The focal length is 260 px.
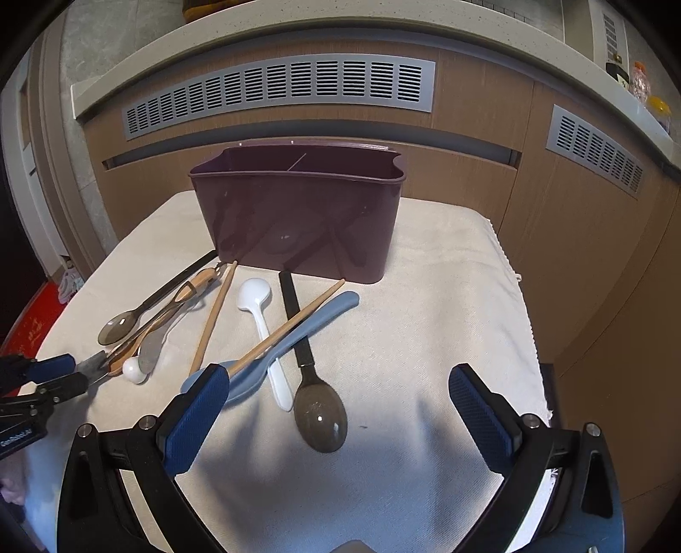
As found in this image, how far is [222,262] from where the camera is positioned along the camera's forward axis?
0.26 meters

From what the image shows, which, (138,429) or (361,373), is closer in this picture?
(138,429)

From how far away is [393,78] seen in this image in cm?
26.2

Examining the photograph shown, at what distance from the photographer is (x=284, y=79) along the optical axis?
0.28m

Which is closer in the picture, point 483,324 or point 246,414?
point 246,414

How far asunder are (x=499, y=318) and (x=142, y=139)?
25.85 inches

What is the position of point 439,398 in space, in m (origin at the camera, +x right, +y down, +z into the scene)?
(0.069, 0.075, 0.158)

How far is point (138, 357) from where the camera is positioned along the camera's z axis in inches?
6.21

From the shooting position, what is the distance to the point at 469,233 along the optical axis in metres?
0.29

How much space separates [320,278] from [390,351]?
3.87 inches

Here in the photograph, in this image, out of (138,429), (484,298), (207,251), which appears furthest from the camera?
(207,251)

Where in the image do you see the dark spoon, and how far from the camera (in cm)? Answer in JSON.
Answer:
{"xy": [320, 419], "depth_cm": 14.9}

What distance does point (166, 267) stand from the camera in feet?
0.84

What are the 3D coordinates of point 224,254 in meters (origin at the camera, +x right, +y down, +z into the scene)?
(-0.119, -0.036, 0.253)

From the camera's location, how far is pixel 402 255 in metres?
0.27

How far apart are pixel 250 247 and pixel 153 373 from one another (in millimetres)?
145

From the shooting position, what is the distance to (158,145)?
0.37 metres

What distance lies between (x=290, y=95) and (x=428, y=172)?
23.4 centimetres
